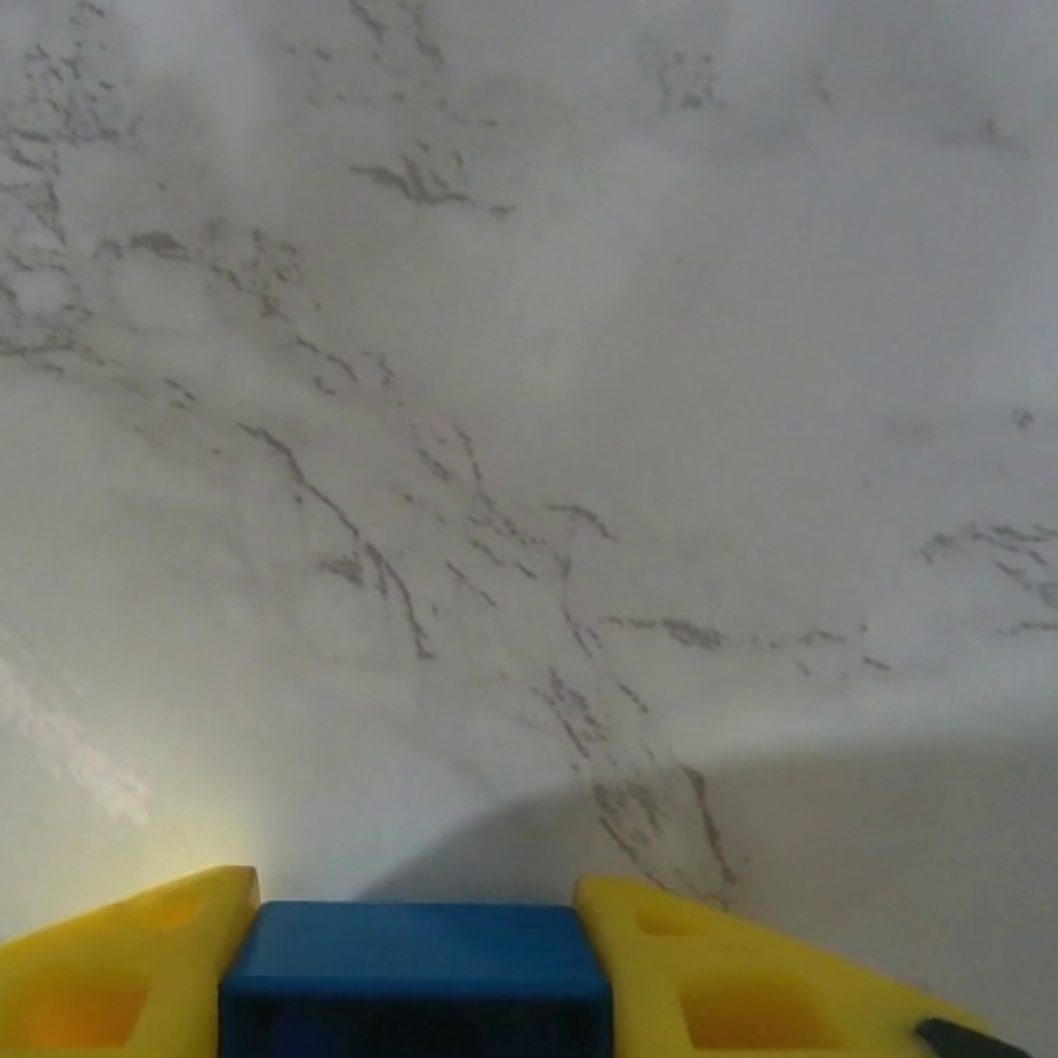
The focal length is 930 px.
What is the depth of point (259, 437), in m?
0.097
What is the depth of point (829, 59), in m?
0.096
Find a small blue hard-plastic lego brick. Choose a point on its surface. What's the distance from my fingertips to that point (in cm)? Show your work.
Where the fingertips would meet: pixel (416, 926), depth ≈ 9.3 cm
Small blue hard-plastic lego brick: pixel (416, 1021), depth ≈ 7.2 cm
Forward = object depth - fingertip depth = 7.2 - 9.3 = -2.1 cm
Right of the fingertips ≈ 0.0 cm
Down from the fingertips ≈ -0.1 cm
Distance = √(forward² + right² + down²) = √((-2.1)² + 0.0² + (-0.1)²) = 2.1 cm
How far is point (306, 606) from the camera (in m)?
0.096
